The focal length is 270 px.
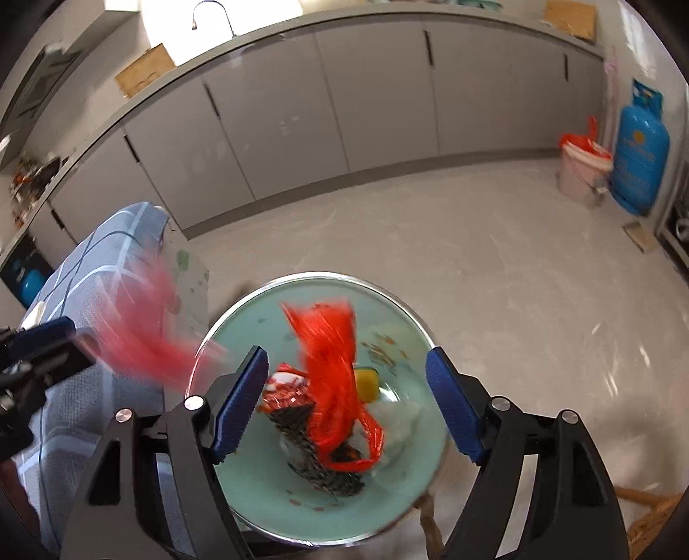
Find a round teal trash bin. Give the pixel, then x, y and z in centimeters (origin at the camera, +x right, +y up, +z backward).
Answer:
(259, 487), at (-7.9, -18.7, -18.0)

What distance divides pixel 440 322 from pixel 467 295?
0.380 feet

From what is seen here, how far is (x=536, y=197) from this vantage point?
33.89 inches

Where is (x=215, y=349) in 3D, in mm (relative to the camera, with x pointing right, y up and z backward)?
(-120, -62, -220)

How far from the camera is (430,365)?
0.107 m

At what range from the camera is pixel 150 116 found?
0.696 metres

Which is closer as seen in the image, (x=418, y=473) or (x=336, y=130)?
(x=418, y=473)

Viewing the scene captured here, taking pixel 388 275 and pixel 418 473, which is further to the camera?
pixel 388 275

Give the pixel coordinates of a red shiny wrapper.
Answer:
(287, 394)

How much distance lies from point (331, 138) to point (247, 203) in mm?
474

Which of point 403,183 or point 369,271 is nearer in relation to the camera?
point 369,271

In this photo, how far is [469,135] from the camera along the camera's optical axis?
963 millimetres

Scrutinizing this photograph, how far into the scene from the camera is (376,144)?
0.982m

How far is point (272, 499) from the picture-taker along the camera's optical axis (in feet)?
0.568

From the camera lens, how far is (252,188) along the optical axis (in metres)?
1.058

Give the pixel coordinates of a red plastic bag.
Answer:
[332, 358]

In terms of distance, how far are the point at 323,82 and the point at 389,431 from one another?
3.392 feet

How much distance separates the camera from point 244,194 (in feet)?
3.511

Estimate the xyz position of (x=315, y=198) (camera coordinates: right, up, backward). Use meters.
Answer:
(-0.135, 0.376, -1.145)

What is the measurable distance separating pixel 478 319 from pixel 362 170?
784mm
